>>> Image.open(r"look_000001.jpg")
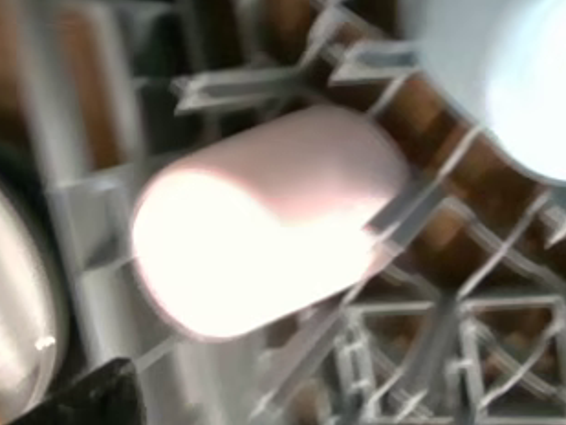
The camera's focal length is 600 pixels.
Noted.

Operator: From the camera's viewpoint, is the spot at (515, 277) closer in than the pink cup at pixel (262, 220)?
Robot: No.
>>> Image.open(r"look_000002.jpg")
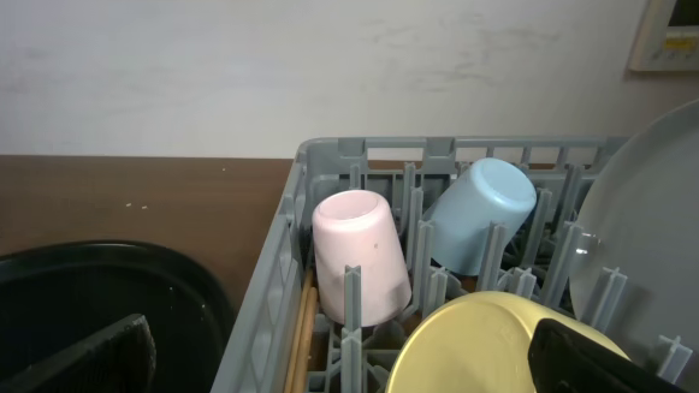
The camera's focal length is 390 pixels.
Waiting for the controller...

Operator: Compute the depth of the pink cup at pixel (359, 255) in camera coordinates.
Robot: 273 mm.
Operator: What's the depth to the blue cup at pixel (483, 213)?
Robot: 307 mm.
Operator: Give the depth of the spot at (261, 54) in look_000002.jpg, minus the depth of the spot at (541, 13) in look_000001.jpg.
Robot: 450 mm.
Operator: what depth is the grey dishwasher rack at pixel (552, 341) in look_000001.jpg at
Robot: 241 mm.
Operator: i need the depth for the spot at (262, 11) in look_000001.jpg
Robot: 262 mm.
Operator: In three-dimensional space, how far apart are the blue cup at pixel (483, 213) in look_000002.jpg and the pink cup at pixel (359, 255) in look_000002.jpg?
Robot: 107 mm.
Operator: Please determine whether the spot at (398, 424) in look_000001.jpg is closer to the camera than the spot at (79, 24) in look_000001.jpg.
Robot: Yes.
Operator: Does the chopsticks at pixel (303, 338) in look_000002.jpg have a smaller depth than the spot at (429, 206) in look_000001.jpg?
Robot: No.
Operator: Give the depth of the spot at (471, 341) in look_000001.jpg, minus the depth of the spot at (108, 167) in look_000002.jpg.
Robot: -373 mm.
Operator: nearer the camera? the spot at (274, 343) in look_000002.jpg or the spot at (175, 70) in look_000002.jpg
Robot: The spot at (274, 343) in look_000002.jpg.
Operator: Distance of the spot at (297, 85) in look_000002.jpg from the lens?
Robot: 588 mm.
